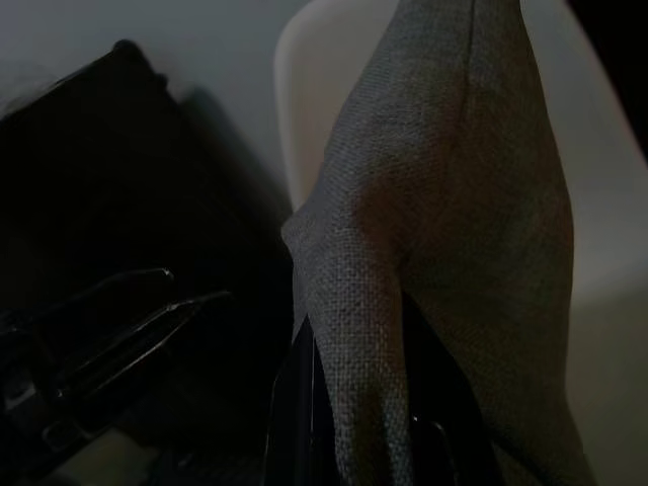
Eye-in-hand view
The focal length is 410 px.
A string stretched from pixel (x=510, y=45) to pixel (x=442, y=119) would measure 4.2 centimeters.
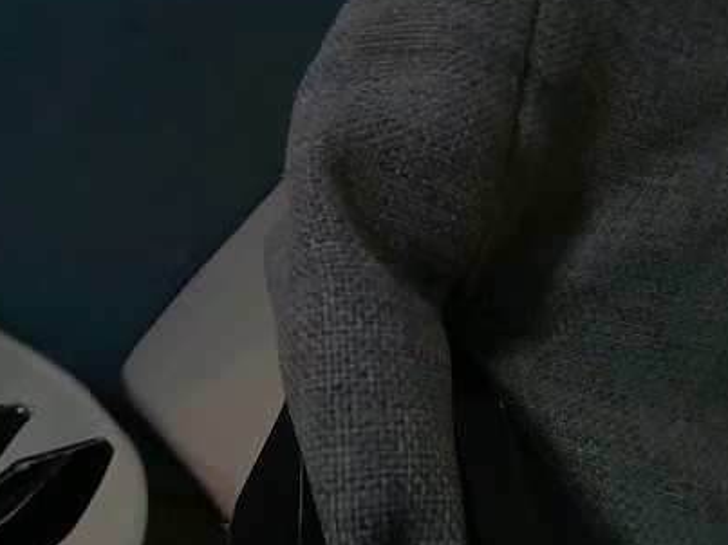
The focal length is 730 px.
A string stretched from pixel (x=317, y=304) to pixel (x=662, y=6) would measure 6.2 centimeters.
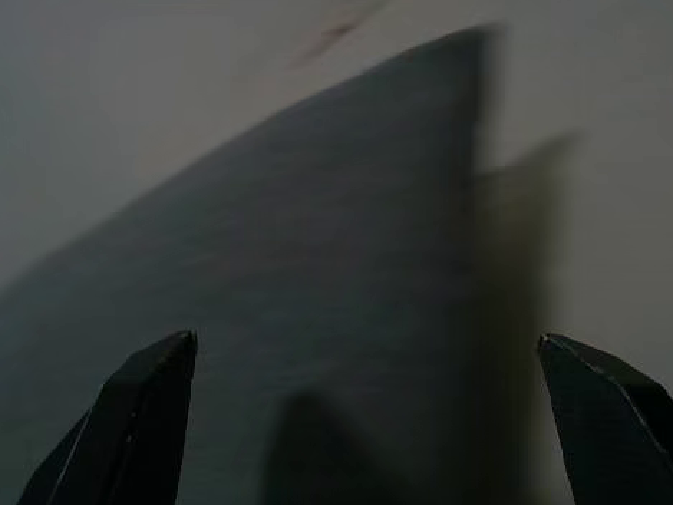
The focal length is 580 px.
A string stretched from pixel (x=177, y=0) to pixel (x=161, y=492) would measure 90.8 centimeters.
